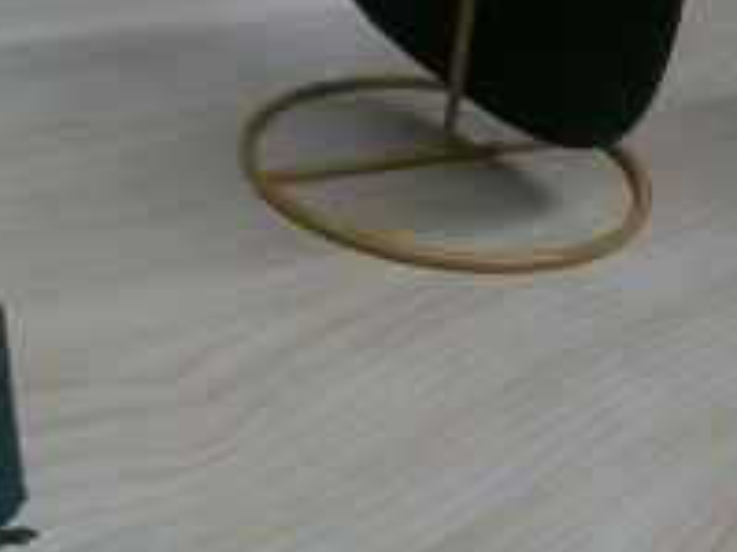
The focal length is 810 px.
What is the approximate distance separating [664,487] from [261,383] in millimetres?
102

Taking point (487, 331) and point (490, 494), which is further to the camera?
point (487, 331)

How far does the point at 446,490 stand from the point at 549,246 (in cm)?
12.2

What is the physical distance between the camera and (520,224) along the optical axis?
29.1 cm

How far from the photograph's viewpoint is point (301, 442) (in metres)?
0.193

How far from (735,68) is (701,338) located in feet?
0.900

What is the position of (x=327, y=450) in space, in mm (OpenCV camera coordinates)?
(-10, 42, 191)

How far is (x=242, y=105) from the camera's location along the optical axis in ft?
1.172

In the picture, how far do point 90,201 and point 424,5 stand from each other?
0.147 metres

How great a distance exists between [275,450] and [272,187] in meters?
0.124

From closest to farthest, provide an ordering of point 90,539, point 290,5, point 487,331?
point 90,539
point 487,331
point 290,5

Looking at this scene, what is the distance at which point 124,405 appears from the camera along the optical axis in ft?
0.643

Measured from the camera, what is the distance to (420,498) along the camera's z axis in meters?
0.182

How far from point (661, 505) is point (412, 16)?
21.2cm

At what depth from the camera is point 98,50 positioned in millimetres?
394

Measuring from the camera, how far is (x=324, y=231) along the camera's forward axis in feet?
0.889

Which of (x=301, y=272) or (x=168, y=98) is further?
(x=168, y=98)

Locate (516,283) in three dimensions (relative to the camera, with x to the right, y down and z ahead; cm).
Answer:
(4.6, 0.3, 26.0)

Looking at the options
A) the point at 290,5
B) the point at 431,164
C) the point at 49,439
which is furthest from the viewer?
the point at 290,5

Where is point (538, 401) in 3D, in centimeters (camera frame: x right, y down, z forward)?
(4.4, 3.3, 21.4)

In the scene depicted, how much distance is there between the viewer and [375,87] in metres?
0.385

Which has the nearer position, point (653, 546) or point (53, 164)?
point (653, 546)

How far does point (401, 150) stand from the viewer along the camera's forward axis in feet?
1.096
